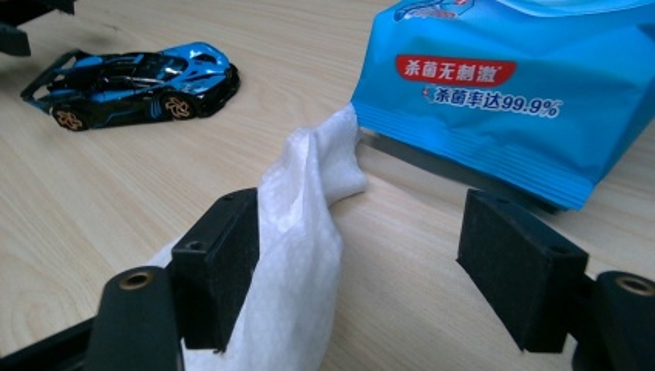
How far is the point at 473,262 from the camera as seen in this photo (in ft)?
0.301

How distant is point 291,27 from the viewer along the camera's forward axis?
0.311 m

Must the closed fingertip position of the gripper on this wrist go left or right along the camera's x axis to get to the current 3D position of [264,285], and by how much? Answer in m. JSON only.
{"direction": "left", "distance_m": 0.032}

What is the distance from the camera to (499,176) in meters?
0.136

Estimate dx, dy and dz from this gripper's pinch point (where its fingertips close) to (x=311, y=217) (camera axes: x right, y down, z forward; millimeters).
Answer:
(-15, 6, 19)

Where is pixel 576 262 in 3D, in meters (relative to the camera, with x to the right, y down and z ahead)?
(0.047, 0.015, 0.063)

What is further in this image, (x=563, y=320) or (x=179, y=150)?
(x=179, y=150)

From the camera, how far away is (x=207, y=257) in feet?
0.215

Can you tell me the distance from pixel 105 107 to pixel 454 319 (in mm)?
256

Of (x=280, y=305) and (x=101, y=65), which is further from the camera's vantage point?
(x=101, y=65)

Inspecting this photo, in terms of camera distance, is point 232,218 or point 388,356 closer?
point 232,218

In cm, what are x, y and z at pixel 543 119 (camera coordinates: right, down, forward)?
(7.9, -2.4, 12.3)

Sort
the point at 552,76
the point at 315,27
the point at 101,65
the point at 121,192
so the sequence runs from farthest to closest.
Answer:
the point at 315,27 → the point at 101,65 → the point at 121,192 → the point at 552,76

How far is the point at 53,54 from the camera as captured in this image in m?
0.375

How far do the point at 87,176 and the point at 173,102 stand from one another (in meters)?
0.073

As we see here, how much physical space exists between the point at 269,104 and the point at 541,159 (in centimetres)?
16.8

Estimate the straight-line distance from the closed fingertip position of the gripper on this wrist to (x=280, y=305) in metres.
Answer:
0.044

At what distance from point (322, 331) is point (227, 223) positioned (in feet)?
0.199

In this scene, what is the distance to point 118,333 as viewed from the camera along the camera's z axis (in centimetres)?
5.1

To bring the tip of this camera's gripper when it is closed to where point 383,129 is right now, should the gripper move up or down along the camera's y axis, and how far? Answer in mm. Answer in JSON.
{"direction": "up", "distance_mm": 34}

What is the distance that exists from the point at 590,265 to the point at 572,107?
2.41 inches

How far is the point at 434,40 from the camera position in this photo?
14.0 centimetres

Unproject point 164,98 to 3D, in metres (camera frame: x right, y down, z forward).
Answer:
(-0.111, -0.060, 0.229)

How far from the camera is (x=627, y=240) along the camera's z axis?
0.433 feet

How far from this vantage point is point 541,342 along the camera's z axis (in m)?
0.069

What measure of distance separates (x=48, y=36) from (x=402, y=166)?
497mm

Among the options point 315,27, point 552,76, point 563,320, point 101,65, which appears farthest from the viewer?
point 315,27
